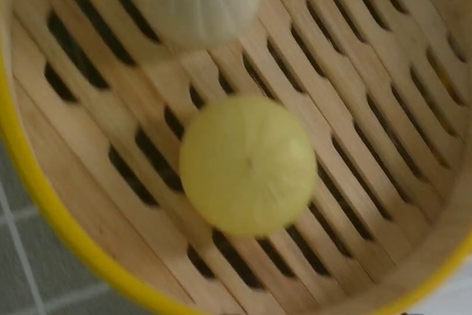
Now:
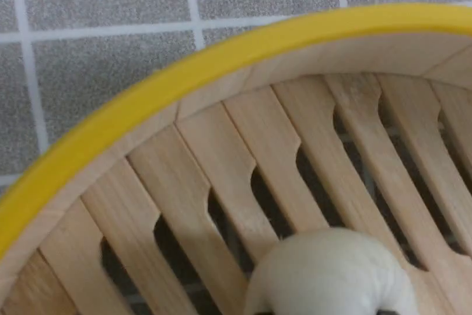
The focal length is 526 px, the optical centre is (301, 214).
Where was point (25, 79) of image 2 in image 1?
out of view
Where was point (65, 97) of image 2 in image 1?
out of view
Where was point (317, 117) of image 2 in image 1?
out of view
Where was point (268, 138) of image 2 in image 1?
out of view
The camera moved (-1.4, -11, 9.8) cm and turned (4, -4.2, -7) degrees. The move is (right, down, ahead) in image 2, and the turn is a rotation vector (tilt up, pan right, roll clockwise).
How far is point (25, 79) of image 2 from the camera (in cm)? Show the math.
Match in image 1: out of view, so can't triangulate
Depth ≈ 15.6 cm
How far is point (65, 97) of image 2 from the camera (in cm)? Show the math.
Match in image 1: out of view, so can't triangulate
Depth ≈ 15.9 cm
